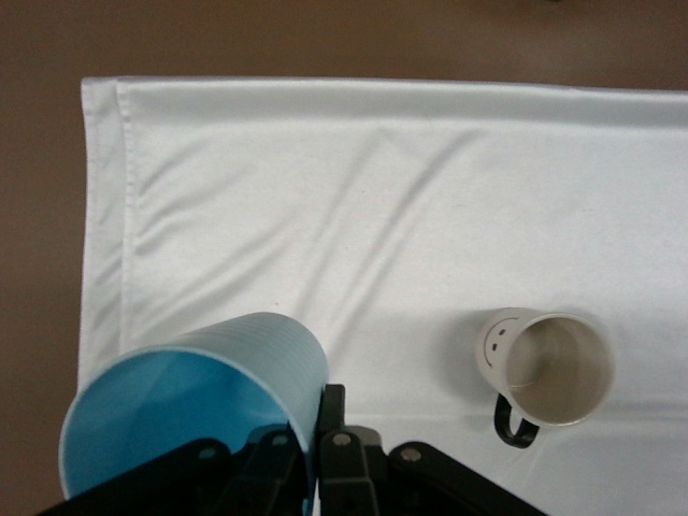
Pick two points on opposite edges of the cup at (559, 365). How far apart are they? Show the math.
Physical span ≈ 9.7 cm
Opposite edges: (492, 384), (611, 351)
Span in pixels = √((611 - 492)² + (384 - 351)²) = 123 px
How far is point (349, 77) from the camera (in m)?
0.423
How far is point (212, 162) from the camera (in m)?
0.425
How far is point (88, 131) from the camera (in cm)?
42.6
